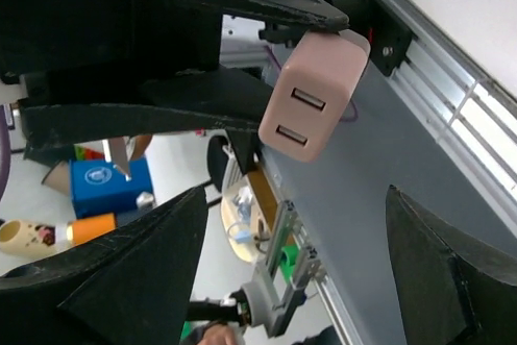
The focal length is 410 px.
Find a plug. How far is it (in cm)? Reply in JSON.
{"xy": [320, 75], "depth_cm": 13.8}
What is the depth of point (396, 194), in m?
0.132
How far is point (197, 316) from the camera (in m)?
0.979
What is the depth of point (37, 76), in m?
0.166
